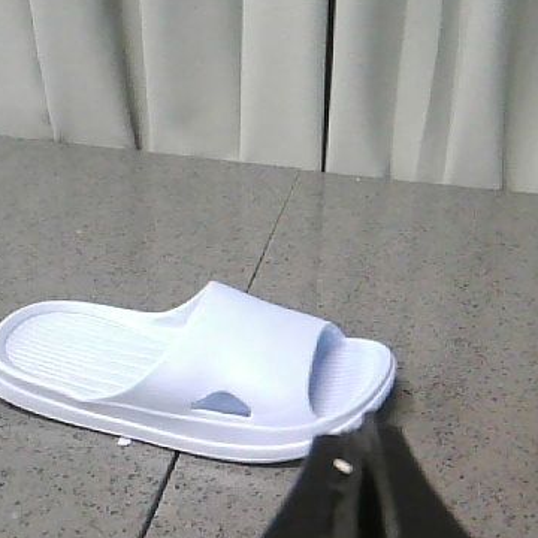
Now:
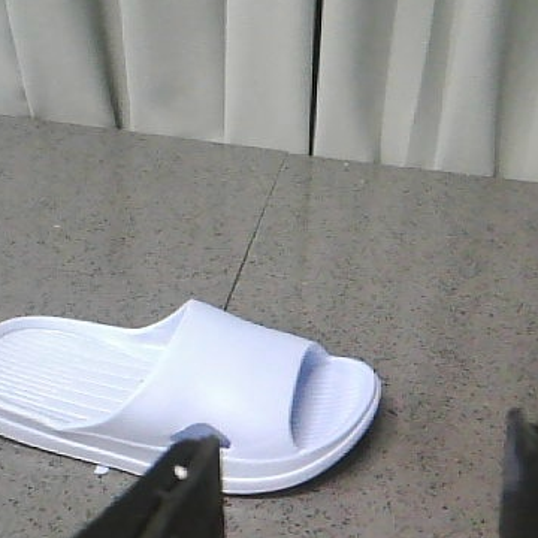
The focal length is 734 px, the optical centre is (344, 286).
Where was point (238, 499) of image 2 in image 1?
[258, 468]
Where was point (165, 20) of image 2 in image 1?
[183, 43]
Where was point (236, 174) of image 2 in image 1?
[252, 187]
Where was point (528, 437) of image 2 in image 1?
on the gripper
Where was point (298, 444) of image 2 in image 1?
[316, 413]
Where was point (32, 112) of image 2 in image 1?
[56, 136]
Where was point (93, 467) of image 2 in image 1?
[116, 438]
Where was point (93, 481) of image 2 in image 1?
[116, 452]
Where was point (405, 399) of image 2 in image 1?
[420, 381]
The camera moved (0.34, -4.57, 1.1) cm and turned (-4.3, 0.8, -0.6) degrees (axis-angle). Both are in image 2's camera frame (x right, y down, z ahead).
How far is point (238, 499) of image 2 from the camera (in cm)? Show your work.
In image 1: (258, 468)
Lens distortion: small
Corrected for the turn = (258, 468) rotated by (4.3, -0.8, 0.6) degrees = (247, 410)
Parallax in y = 410 − 499 = -89 px
Pixels from centre = 410 − 286 = 124 px
Depth = (focal length × move down − pixels from centre × move ahead) / parallax = (734 × (-4.57) − 124 × 1.1) / (-89) = (-3354.38 − 136.4) / (-89) = -3490.78 / (-89) = 39.2 cm
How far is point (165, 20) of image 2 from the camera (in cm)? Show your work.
In image 1: (183, 43)
Lens distortion: small
Corrected for the turn = (183, 43) rotated by (4.3, -0.8, 0.6) degrees = (170, -23)
Parallax in y = -23 − 20 = -43 px
Pixels from centre = -23 − 286 = -309 px
Depth = (focal length × move down − pixels from centre × move ahead) / parallax = (734 × (-4.57) − (-309) × 1.1) / (-43) = (-3354.38 − (-339.9)) / (-43) = -3014.48 / (-43) = 70.1 cm
